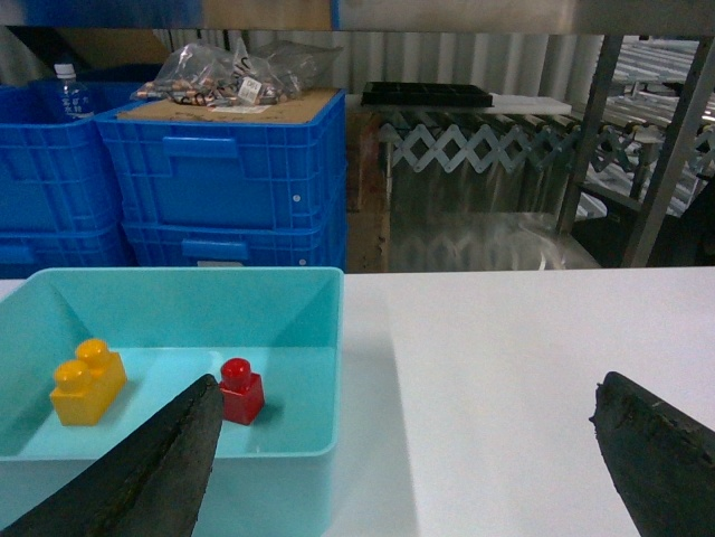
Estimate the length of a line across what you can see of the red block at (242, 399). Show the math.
Physical span ≈ 6.0 cm
Endpoints: (236, 359), (246, 424)
Span in pixels = √((246 − 236)² + (424 − 359)²) = 66 px
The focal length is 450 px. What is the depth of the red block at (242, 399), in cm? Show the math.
Depth = focal length × physical span / span in pixels = 450 × 6.0 / 66 = 40.9 cm
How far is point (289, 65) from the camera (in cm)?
86.5
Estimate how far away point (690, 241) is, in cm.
115.0
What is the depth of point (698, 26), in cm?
86.1
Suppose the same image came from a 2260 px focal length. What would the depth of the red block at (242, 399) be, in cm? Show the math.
Depth = focal length × physical span / span in pixels = 2260 × 6.0 / 66 = 205.5 cm
